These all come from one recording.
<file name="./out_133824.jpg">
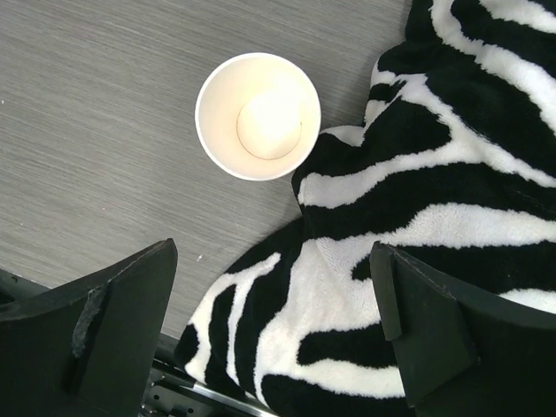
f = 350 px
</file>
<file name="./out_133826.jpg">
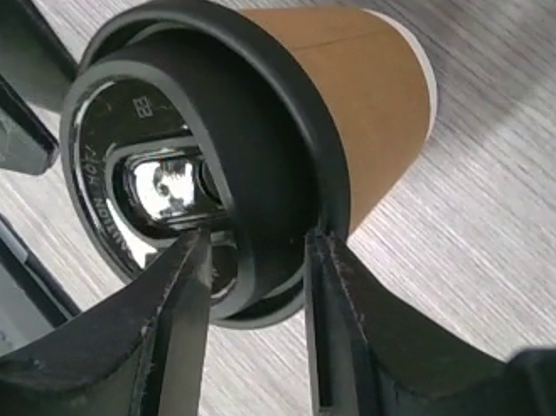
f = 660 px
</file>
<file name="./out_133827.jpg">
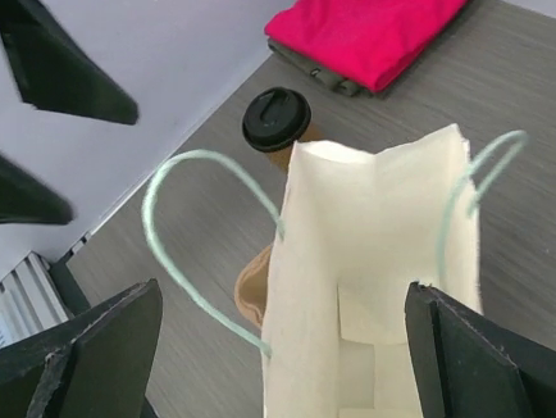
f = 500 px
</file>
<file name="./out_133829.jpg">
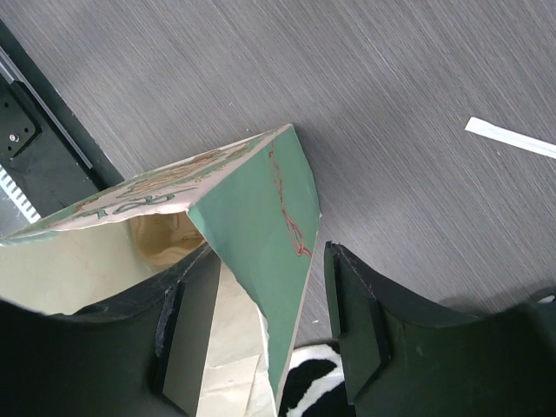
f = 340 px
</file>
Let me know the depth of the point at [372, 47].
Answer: 34.5 cm.
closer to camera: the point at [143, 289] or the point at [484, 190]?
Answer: The point at [143, 289].
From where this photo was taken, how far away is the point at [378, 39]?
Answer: 34.2 cm.
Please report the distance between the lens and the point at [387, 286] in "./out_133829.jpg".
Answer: 9.4 cm.
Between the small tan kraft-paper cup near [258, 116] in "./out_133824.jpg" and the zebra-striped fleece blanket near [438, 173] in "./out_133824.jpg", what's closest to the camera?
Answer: The zebra-striped fleece blanket.
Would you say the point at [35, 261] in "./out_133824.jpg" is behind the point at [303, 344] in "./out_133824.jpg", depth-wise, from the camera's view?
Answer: Yes.
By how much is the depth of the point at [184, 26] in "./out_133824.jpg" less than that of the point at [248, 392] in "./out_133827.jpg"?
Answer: 23.9 cm.
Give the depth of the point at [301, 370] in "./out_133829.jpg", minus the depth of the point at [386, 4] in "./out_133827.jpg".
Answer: -25.6 cm.
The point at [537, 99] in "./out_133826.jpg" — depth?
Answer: 20.3 cm.
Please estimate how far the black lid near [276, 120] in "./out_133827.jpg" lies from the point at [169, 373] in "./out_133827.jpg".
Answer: 33.7 cm.
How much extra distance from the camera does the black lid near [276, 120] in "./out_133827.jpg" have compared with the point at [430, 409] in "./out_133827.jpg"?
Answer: 47.3 cm.
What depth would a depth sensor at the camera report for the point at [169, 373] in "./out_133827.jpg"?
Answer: 61.7 cm.
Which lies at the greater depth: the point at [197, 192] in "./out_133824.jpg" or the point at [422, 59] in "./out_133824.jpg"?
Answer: The point at [197, 192] in "./out_133824.jpg".
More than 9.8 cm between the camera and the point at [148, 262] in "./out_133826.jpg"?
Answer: Yes.
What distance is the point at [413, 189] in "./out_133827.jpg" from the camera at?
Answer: 33.9 cm.
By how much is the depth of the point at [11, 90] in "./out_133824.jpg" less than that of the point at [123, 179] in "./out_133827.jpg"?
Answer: 51.4 cm.
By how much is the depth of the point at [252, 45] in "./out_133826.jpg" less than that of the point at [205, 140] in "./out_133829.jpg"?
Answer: 26.0 cm.
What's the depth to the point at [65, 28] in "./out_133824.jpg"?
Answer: 33.0 cm.
